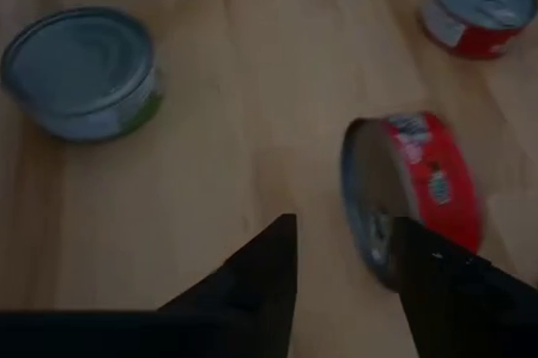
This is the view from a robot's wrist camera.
How far is the red-labelled tin at <421, 188> from where the fingertips are in cm? Just the number.
Answer: 5.4
